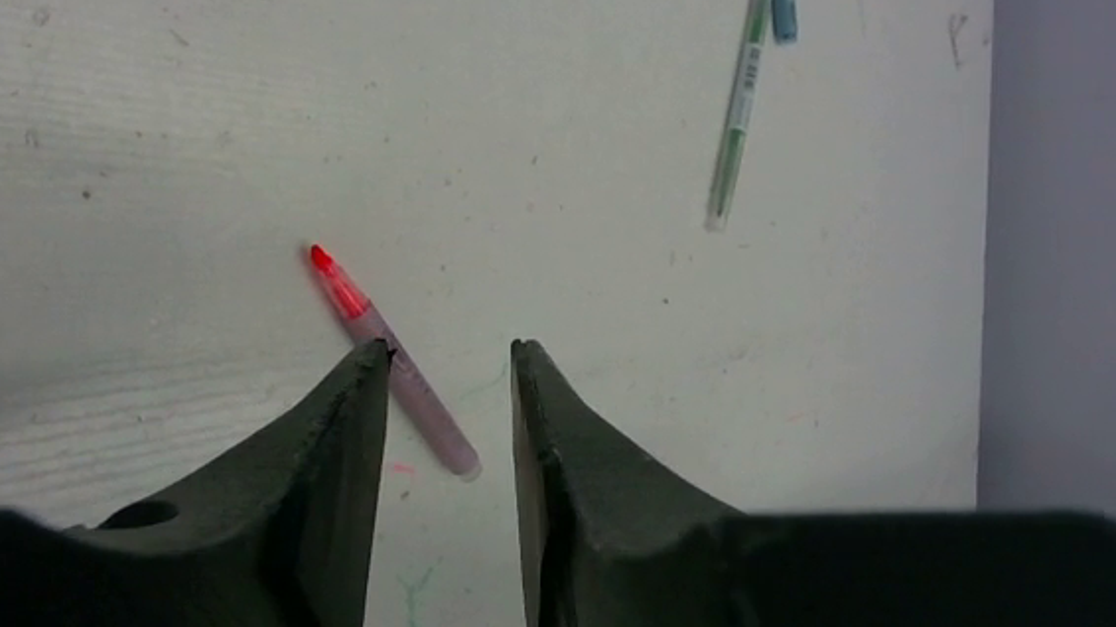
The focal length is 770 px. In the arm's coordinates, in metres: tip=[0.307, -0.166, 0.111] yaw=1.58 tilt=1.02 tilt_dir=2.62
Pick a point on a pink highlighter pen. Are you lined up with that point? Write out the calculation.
Pink highlighter pen: pixel (363, 324)
Spot straight below the gripper: (245, 304)
Gap right in the image ≈ 0.037 m
Gap up in the image ≈ -0.008 m
Image right, in the arm's axes = (cos(yaw), sin(yaw)) = (cos(1.58), sin(1.58)) = (-0.009, 1.000)
Image up, in the arm's axes = (-sin(yaw), cos(yaw)) = (-1.000, -0.009)
Move = gap right × image right + gap up × image up = 0.037 × (-0.009, 1.000) + (-0.008) × (-1.000, -0.009) = (0.008, 0.037) m
Target = tip + move = (0.307, -0.166) + (0.008, 0.037) = (0.315, -0.129) m
Distance to move = √(0.008² + 0.037²) = 0.038 m
Lined up (within 0.02 m)? 0.038 ≥ 0.02, so no
